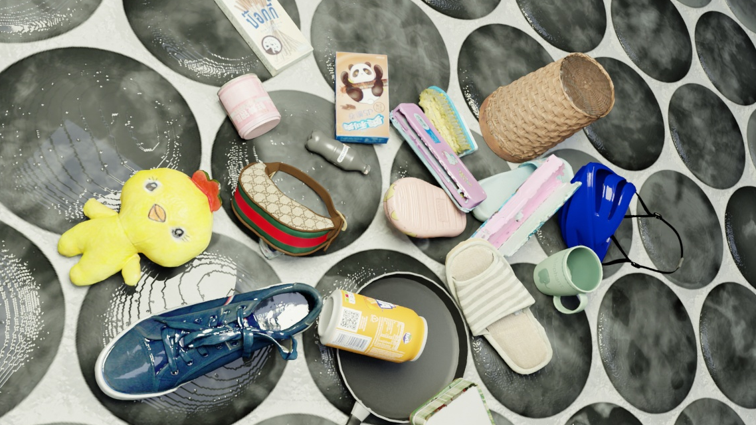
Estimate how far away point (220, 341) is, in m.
0.720
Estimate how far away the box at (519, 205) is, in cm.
102.4
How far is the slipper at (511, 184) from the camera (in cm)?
111.5
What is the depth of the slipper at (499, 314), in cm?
99.0
